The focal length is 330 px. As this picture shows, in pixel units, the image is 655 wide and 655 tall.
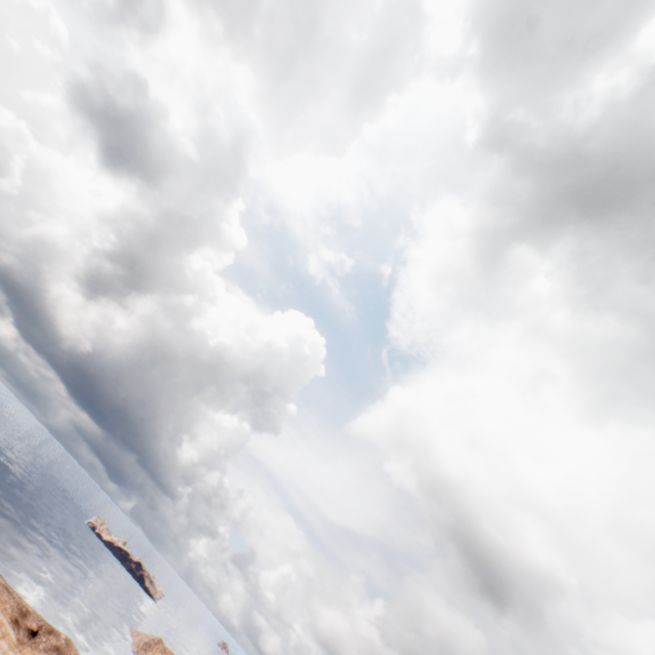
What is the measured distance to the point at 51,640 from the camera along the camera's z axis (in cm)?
3428

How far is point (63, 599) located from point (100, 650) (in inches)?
509

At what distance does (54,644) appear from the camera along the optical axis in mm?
34281

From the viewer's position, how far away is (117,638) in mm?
77625

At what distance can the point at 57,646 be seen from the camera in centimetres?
3447

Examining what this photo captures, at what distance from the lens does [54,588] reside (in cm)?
6900

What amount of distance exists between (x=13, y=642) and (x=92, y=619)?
2685 inches

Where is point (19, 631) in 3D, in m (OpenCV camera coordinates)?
(-28.91, 28.62, 30.78)

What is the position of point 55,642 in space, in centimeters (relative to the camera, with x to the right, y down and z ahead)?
(-2868, 3321, 3456)

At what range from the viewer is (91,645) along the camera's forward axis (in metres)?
64.4

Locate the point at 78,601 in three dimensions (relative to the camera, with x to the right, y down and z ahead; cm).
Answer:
(-5669, 6228, 7450)

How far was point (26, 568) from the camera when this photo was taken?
6500 centimetres

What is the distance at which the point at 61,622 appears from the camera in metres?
61.1

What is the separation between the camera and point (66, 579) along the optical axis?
255 feet

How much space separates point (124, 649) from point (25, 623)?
6552cm
